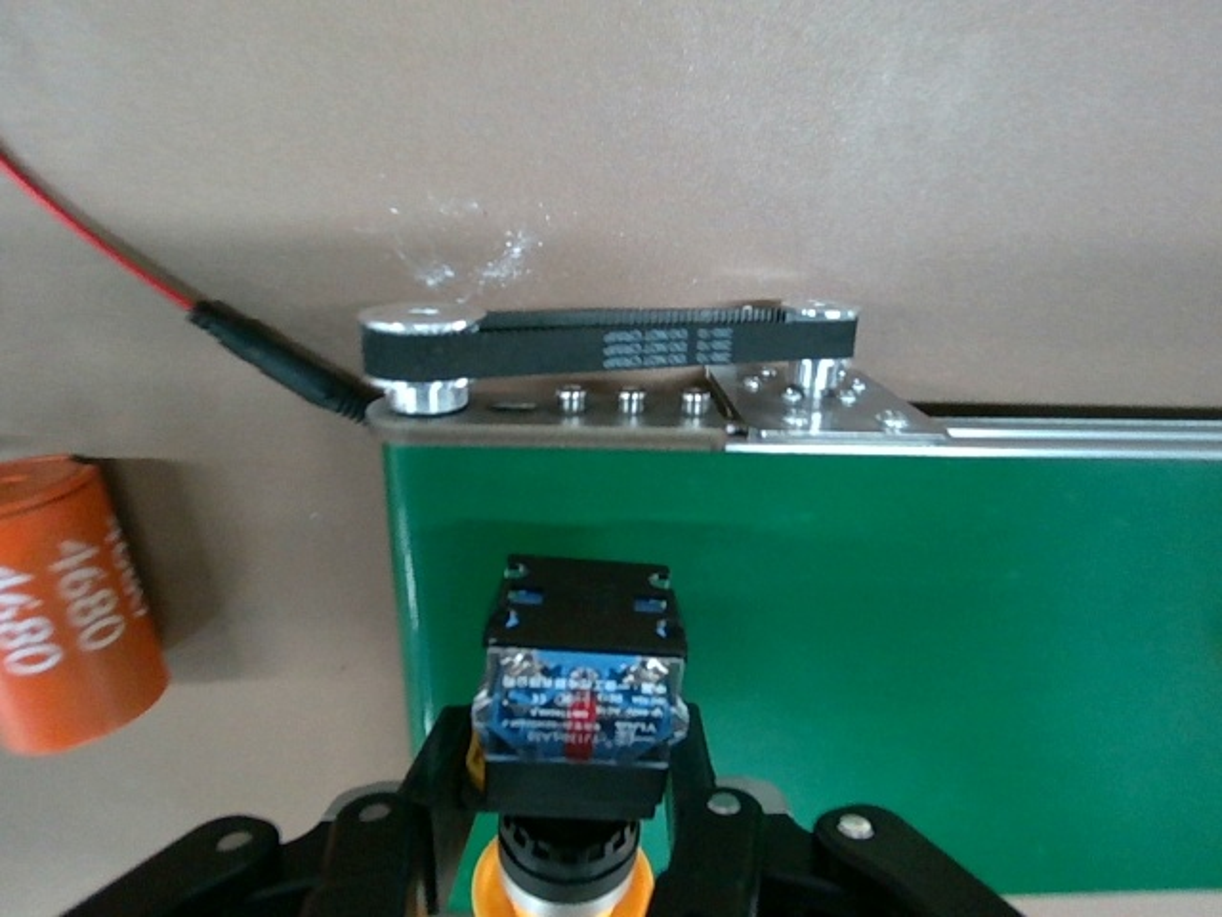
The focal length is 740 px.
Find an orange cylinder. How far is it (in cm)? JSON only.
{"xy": [83, 667], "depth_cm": 22.0}
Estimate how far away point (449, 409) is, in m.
0.169
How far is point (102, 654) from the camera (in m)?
0.223
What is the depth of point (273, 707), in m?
0.273
